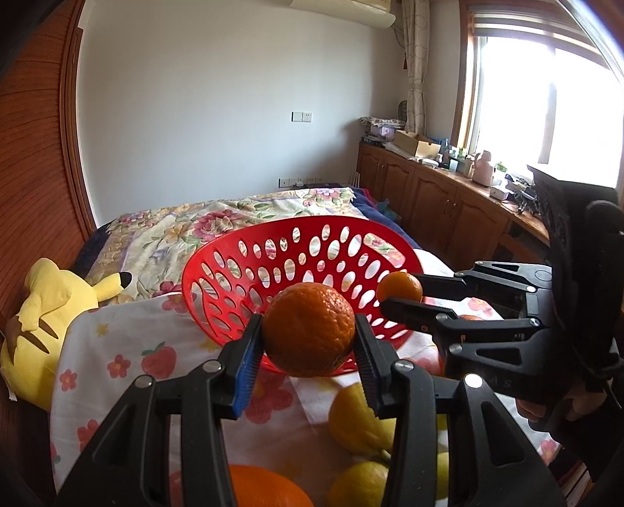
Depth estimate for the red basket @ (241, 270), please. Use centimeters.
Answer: Depth: 29.2 centimeters.
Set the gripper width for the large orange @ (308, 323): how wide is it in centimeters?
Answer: My estimate is 3.9 centimeters.
